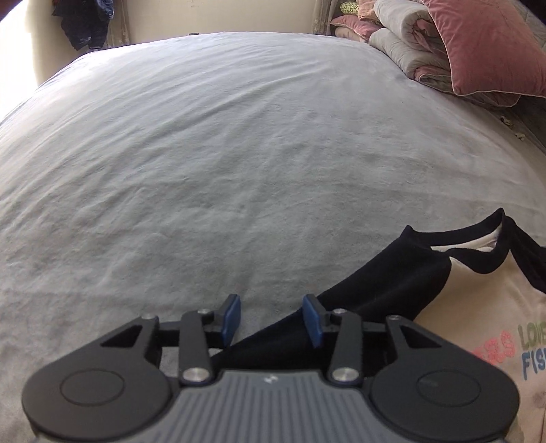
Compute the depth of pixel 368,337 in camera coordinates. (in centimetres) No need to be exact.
About 9 cm.
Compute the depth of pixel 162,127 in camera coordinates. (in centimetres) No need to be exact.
About 28 cm.
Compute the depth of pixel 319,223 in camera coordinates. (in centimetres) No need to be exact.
About 20 cm.
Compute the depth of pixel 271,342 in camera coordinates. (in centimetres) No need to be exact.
About 13 cm.
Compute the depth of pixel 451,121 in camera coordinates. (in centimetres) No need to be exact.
About 38 cm.
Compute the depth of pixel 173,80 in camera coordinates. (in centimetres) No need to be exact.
About 41 cm.
